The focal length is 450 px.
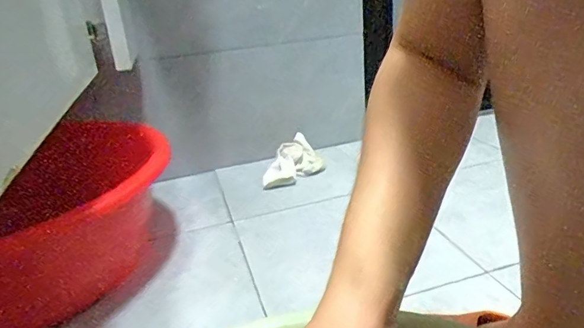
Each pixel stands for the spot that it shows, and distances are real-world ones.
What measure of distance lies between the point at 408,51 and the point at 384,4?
835mm

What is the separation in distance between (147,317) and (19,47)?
38.1 cm

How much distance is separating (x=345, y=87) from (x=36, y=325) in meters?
0.854

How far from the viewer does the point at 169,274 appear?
2.187 feet

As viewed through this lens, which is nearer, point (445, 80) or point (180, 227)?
point (445, 80)

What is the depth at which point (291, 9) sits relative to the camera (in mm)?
1051

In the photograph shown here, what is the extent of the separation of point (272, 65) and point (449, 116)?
0.768m

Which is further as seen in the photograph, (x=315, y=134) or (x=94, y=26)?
(x=315, y=134)

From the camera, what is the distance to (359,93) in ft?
3.892

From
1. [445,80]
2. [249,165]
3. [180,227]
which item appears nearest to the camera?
[445,80]

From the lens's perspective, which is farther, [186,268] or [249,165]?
[249,165]

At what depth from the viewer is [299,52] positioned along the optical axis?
1.099 m

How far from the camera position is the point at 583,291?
0.396 metres

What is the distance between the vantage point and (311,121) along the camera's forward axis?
1.144m

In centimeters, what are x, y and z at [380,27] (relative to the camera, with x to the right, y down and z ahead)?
(21.6, -33.4, 110.8)

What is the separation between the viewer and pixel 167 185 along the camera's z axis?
92.1cm

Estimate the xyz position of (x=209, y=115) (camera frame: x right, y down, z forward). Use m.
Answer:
(-0.184, -0.109, 1.011)

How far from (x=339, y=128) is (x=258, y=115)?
0.768ft

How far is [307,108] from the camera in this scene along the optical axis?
1135 mm

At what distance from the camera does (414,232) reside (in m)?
0.287

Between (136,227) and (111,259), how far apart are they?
0.194 feet

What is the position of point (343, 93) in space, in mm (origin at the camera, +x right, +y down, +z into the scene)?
(134, -183, 1172)

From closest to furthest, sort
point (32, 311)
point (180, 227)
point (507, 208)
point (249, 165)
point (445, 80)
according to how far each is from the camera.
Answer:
point (445, 80), point (32, 311), point (507, 208), point (180, 227), point (249, 165)
